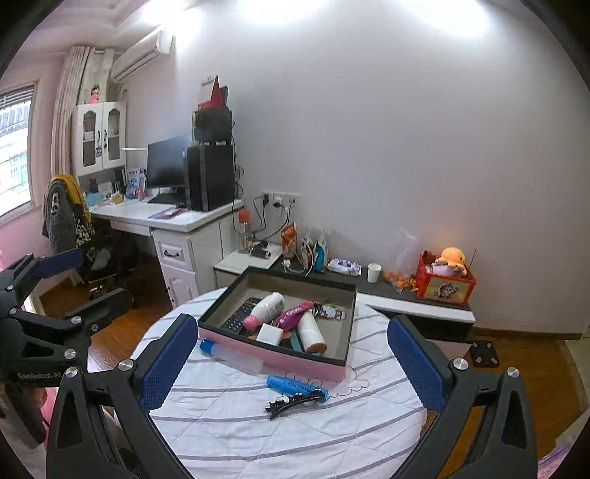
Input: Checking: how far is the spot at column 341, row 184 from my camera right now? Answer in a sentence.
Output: Looking through the camera, the spot at column 341, row 184 is about 119.1 centimetres away.
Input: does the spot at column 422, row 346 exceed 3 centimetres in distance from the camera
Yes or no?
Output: Yes.
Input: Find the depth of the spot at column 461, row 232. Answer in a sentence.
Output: In camera coordinates, the spot at column 461, row 232 has a depth of 100.5 centimetres.
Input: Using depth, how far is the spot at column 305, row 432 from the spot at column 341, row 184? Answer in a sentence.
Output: The 3D distance between the spot at column 305, row 432 and the spot at column 341, row 184 comes to 116.0 centimetres.
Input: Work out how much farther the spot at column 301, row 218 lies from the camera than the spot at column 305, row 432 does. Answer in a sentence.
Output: The additional distance from the camera to the spot at column 301, row 218, beyond the spot at column 305, row 432, is 110.5 centimetres.
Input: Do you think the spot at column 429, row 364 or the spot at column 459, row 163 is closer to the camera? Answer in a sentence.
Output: Of the spot at column 429, row 364 and the spot at column 459, row 163, nearest the camera position is the spot at column 429, row 364.
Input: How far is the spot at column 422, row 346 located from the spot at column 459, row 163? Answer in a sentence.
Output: The actual distance between the spot at column 422, row 346 and the spot at column 459, row 163 is close to 126.8 centimetres.
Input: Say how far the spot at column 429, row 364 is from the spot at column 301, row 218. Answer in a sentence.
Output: In the real scene, the spot at column 429, row 364 and the spot at column 301, row 218 are separated by 131.3 centimetres, point to point.
